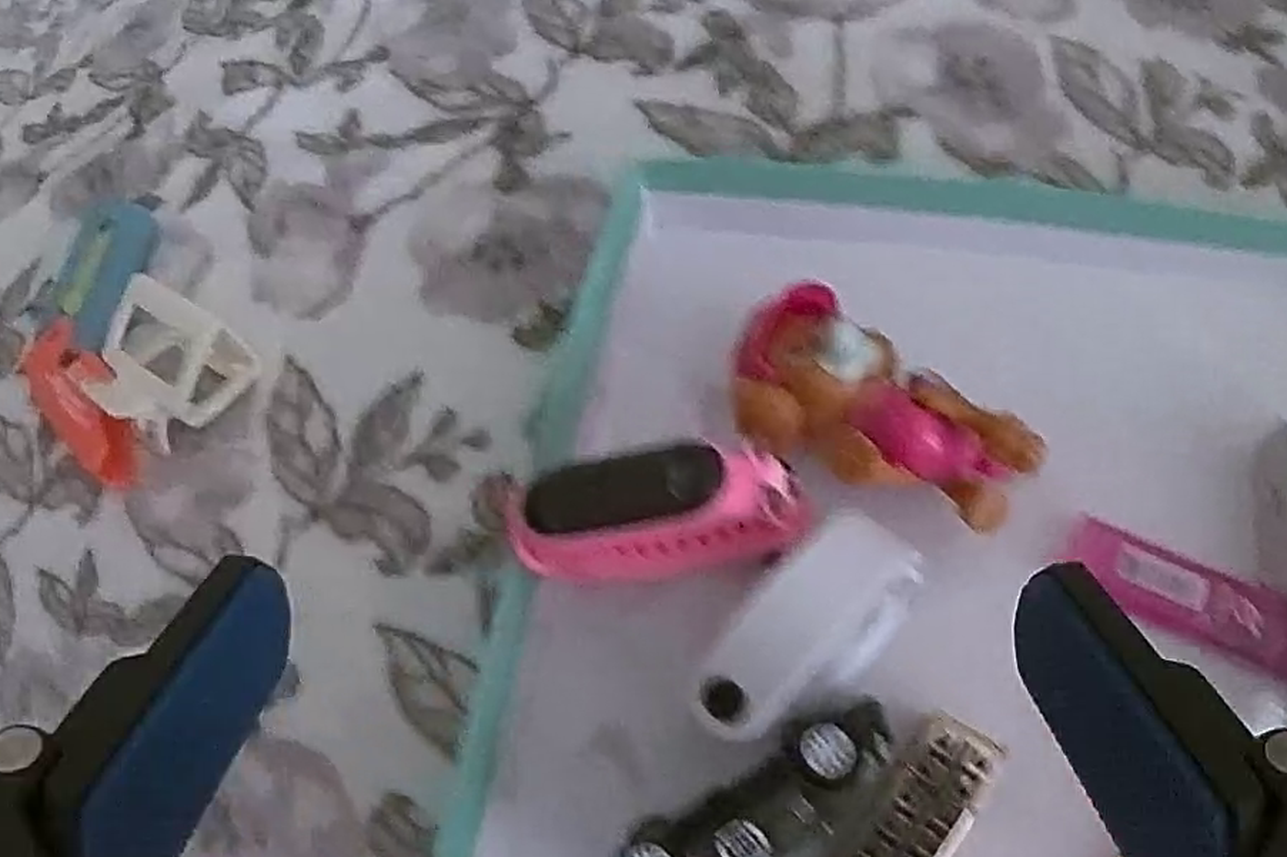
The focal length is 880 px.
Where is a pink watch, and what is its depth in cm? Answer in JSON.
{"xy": [649, 515], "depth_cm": 17.6}
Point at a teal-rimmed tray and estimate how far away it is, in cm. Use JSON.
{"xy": [1059, 206], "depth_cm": 23.0}
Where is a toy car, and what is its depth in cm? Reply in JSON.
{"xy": [754, 826], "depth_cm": 15.4}
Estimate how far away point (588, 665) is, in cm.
20.6
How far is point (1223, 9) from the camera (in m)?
0.298
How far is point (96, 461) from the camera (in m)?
0.242
